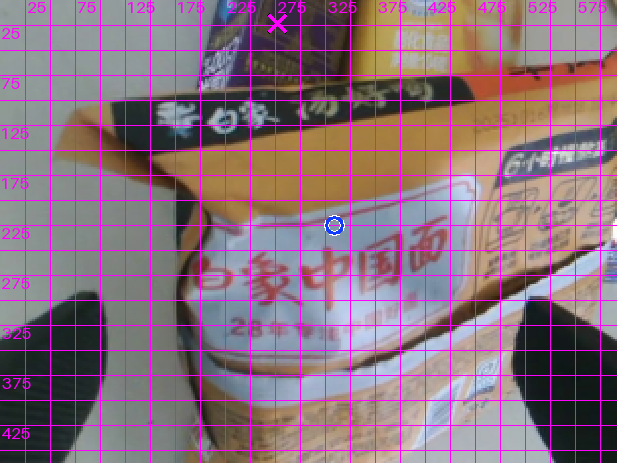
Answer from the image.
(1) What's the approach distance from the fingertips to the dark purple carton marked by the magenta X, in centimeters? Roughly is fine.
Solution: 5
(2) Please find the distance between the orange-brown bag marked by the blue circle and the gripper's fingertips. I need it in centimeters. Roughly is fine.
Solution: 3
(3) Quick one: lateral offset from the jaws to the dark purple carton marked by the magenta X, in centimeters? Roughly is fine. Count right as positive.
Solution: -1
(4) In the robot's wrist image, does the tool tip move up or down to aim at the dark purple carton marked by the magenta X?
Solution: up
